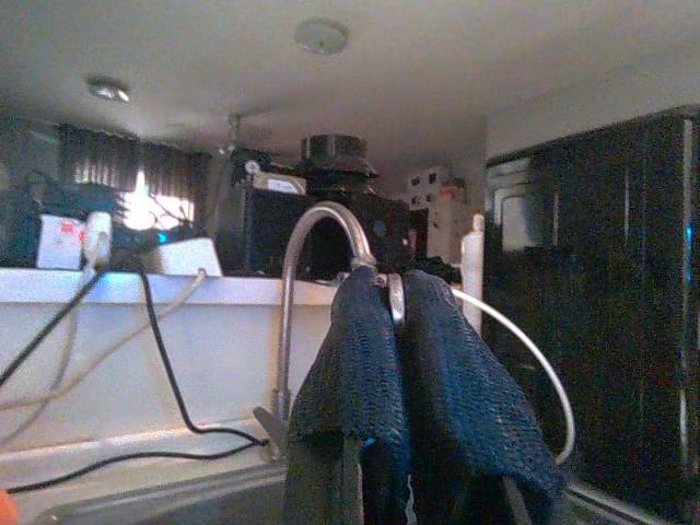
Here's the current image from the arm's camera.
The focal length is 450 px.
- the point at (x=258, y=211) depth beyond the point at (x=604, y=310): 185 mm
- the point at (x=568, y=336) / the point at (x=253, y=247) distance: 480 mm
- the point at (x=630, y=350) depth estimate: 513 mm
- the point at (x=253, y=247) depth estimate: 717 mm
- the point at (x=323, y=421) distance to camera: 60 mm
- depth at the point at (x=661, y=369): 487 mm
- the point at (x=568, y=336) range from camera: 578 mm
